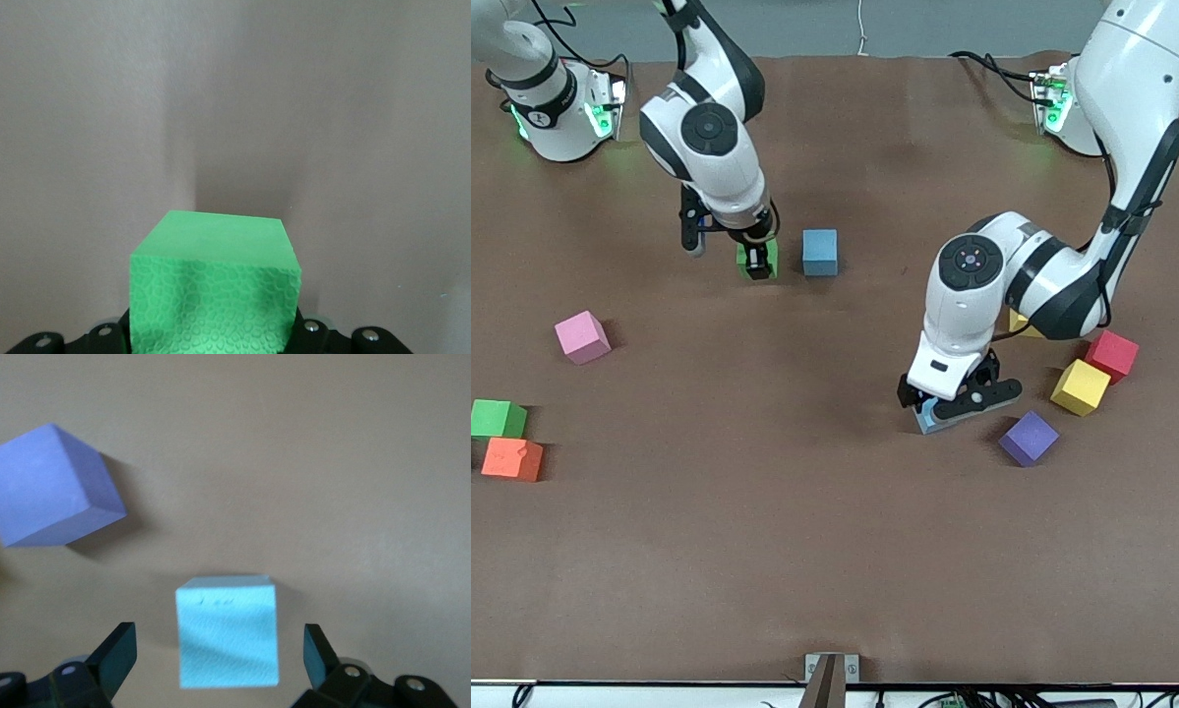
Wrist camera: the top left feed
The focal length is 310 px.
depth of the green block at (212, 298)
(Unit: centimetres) Its depth is about 10.1 centimetres.
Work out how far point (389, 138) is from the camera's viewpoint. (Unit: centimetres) Point (389, 138) sits about 21.2 centimetres away.
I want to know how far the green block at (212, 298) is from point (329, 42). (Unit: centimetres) Roughly 17.4 centimetres.
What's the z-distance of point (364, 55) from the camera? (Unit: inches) Roughly 8.0 inches from the viewpoint.
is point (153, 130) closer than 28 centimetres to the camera Yes
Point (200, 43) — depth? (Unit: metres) Somewhere near 0.197 metres.
